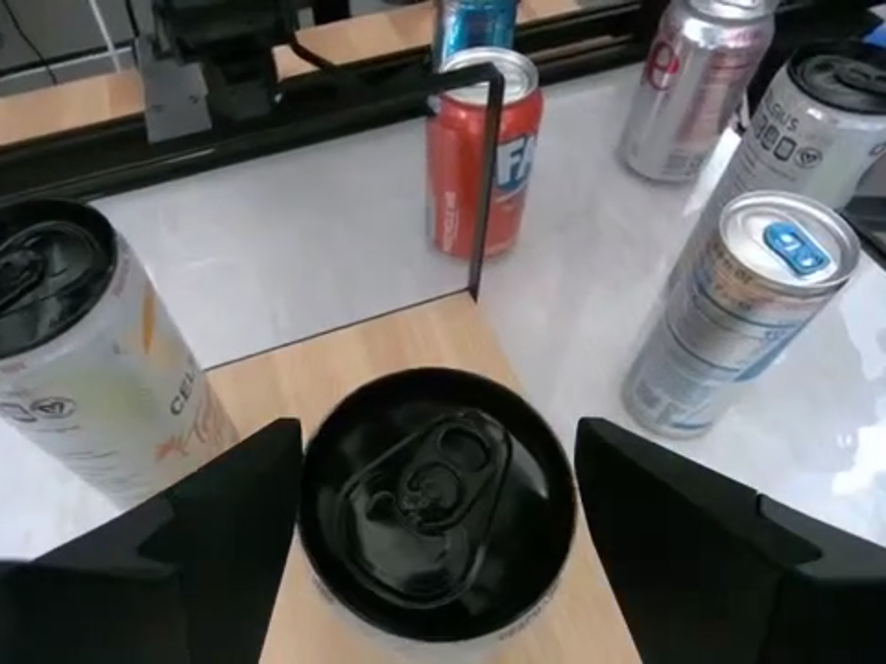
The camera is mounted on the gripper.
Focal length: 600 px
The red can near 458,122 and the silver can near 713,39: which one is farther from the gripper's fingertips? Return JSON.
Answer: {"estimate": "silver can"}
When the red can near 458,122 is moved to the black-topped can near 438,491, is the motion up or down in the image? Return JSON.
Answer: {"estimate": "down"}
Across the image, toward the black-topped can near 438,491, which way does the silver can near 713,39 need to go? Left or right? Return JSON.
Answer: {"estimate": "left"}
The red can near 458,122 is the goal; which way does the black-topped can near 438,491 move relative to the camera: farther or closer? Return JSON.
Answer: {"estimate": "farther"}
